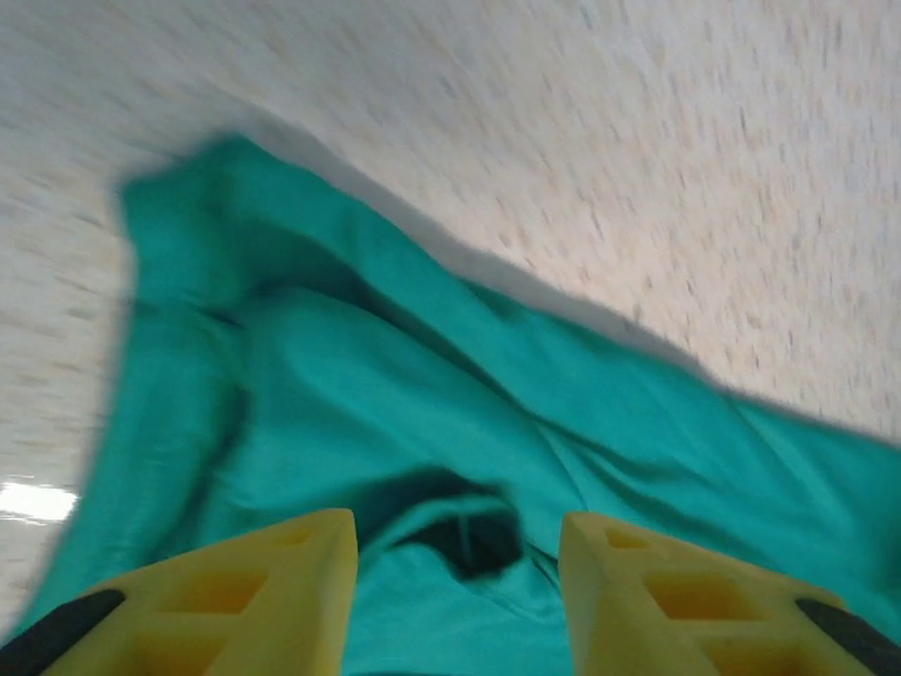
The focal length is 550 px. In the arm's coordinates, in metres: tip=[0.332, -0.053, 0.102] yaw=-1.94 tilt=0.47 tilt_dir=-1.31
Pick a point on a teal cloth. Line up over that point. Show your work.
Teal cloth: pixel (311, 369)
Spot straight below the gripper: (355, 396)
Offset right in the picture ≈ -0.013 m
Offset up in the picture ≈ 0.010 m
Picture right, in the arm's axes = (cos(yaw), sin(yaw)) = (cos(-1.94), sin(-1.94)) = (-0.361, -0.933)
Picture up, in the arm's axes = (-sin(yaw), cos(yaw)) = (0.933, -0.361)
Move = offset right · picture right + offset up · picture up = -0.013 · (-0.361, -0.933) + 0.010 · (0.933, -0.361) = (0.014, 0.009) m
Goal = tip + move = (0.332, -0.053) + (0.014, 0.009) = (0.346, -0.044) m
Distance to move = √(0.014² + 0.009²) = 0.017 m
Lined up already (within 0.02 m)? 0.017 < 0.02, so yes
